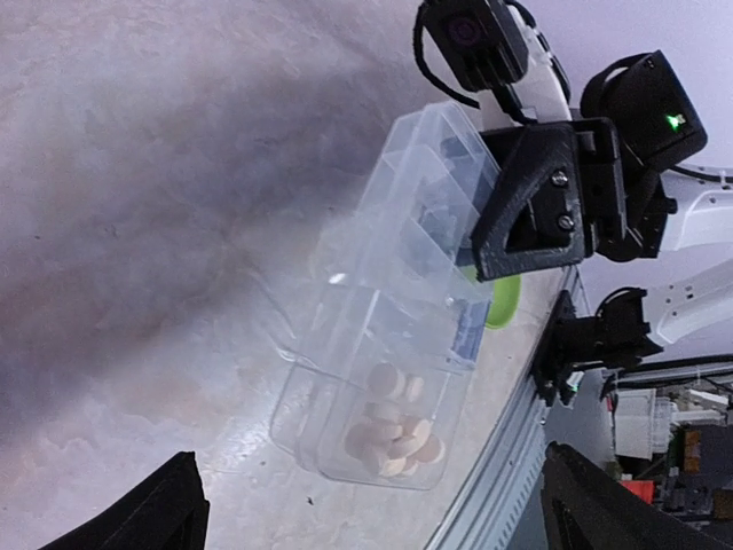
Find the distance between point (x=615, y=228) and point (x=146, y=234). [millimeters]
227 millimeters
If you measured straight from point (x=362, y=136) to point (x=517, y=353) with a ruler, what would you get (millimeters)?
288 millimeters
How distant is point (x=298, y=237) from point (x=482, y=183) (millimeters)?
127 millimeters
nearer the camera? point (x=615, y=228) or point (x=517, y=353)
point (x=615, y=228)
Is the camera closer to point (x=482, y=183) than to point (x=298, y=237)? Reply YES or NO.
YES
